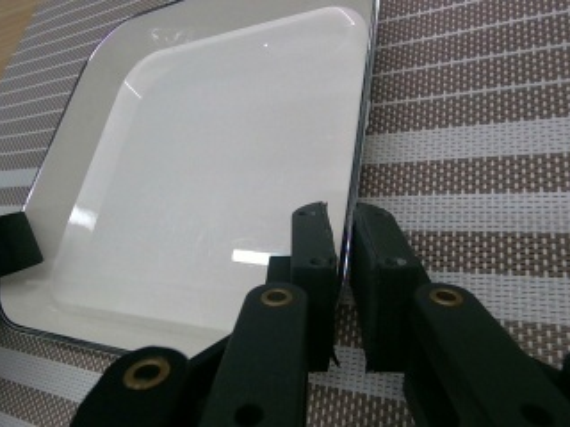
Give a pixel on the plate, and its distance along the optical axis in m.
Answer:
[216,168], 0.153 m

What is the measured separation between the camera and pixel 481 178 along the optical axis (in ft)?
0.352

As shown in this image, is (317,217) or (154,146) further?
(154,146)

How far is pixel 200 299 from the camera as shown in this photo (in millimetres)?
125

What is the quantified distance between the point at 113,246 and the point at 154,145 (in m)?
0.049

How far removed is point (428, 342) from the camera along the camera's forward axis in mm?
60

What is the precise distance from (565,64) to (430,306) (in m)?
0.093

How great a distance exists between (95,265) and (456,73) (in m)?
0.160

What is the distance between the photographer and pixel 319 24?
15.9 centimetres

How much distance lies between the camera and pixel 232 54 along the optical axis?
179mm

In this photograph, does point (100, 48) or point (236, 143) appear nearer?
point (236, 143)

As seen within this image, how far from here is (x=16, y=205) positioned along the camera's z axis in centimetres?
21.9

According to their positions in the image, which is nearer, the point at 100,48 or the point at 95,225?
the point at 95,225

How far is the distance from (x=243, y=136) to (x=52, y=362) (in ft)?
0.390

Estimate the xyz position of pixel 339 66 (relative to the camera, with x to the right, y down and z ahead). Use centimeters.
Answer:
(2.1, -5.6, 14.7)

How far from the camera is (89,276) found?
169mm

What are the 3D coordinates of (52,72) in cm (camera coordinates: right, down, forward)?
(-15.1, -9.3, 26.0)

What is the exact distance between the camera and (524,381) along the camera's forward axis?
0.156 ft
